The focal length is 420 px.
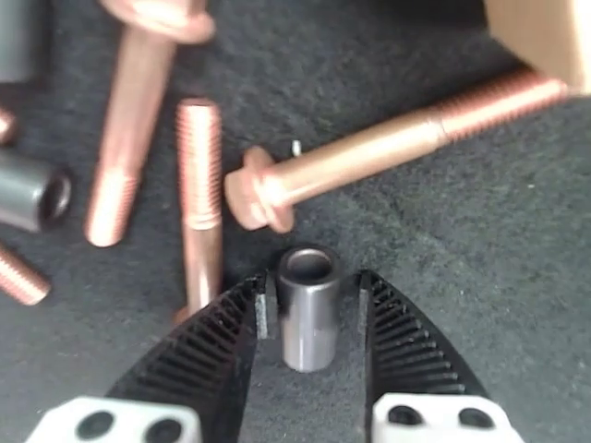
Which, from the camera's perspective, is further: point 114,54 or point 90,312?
point 90,312

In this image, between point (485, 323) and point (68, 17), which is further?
point (485, 323)

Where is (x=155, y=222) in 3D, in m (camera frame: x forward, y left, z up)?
(0.122, 0.044, 0.000)

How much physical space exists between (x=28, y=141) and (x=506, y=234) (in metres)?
0.130

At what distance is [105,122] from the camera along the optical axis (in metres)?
0.105

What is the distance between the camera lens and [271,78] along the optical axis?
0.314 feet

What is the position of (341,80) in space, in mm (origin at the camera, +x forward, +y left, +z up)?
(95, -8, 32)

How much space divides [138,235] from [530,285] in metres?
0.117

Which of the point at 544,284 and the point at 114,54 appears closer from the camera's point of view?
the point at 114,54

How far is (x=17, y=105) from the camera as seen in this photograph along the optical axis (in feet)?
0.344

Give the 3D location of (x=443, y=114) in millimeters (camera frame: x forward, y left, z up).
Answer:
(89, -29, 23)

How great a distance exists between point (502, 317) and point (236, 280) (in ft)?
0.275

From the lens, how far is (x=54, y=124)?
10.7 cm

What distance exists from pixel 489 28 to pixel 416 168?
34mm

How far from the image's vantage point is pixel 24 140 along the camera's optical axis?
0.110 m

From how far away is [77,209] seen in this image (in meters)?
0.122

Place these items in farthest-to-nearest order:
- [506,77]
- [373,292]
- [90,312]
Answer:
[90,312]
[373,292]
[506,77]

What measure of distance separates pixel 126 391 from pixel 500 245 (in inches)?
3.88

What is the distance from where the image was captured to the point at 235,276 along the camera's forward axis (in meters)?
0.131

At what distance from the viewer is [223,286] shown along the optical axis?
5.22 inches

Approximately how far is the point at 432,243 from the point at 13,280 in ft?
0.413

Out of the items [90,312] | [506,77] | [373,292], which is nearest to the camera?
[506,77]

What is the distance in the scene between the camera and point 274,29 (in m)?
0.090
